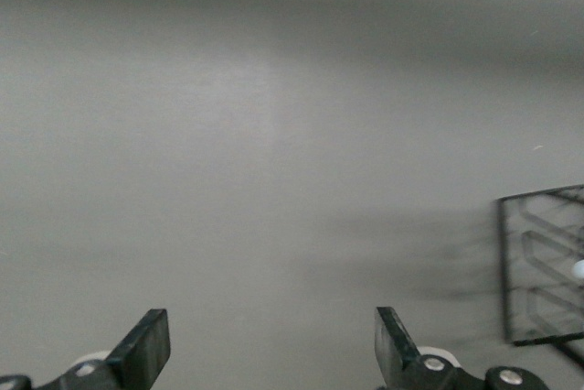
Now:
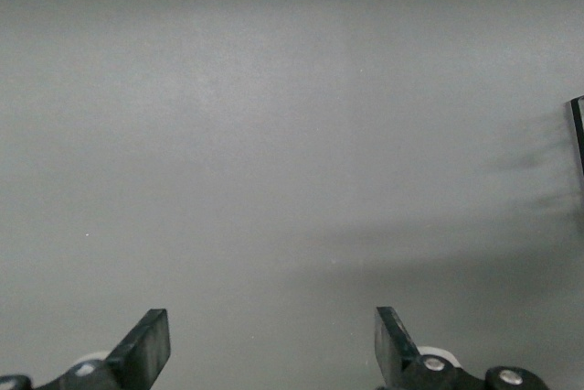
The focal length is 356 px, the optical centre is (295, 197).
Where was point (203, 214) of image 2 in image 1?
[118, 252]
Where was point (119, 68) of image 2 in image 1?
[52, 99]
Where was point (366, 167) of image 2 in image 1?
[281, 233]
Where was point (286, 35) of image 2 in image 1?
[217, 91]
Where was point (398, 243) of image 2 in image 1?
[306, 312]
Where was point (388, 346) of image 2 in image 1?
on the gripper
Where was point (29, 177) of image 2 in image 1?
out of view
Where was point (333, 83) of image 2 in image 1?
[258, 145]
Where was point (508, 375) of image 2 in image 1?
on the gripper
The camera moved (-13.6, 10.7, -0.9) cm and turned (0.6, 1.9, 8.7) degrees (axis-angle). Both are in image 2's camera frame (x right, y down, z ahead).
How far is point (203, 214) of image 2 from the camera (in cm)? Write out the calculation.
Same point in image 1: (118, 252)
Lens distortion: small
Corrected for the turn = (118, 252) rotated by (-0.6, -1.9, -8.7) degrees = (114, 284)
Shift in x = 114 - 203 = -89 px
Pixels from centre = 114 - 295 = -181 px
Depth = (focal length * move right - pixels from centre * move ahead) / shift = (356 * (-13.6) - (-181) * (-0.9)) / (-89) = (-4841.6 - 162.9) / (-89) = -5004.5 / (-89) = 56.2 cm
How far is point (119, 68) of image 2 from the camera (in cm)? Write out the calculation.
Same point in image 1: (52, 99)
Lens distortion: small
Corrected for the turn = (52, 99) rotated by (-0.6, -1.9, -8.7) degrees = (23, 140)
Shift in x = 23 - 119 = -96 px
Pixels from centre = 23 - 295 = -272 px
Depth = (focal length * move right - pixels from centre * move ahead) / shift = (356 * (-13.6) - (-272) * (-0.9)) / (-96) = (-4841.6 - 244.8) / (-96) = -5086.4 / (-96) = 53.0 cm
